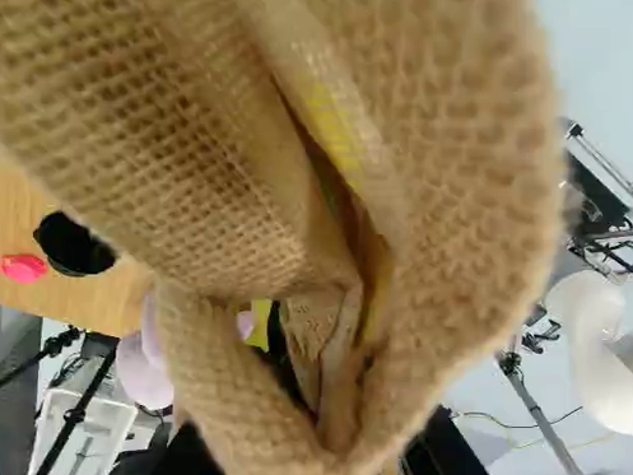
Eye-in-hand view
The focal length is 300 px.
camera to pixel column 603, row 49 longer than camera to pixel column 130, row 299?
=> yes
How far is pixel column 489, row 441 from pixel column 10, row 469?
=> 3.66 meters
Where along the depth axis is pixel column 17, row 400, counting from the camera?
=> 1.86 meters
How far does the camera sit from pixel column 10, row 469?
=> 2.26 meters
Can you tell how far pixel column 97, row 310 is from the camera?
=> 0.60 meters
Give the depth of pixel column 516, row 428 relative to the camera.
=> 2.35 meters
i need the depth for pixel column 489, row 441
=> 2.42 meters
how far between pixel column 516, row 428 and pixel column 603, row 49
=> 2.55 meters
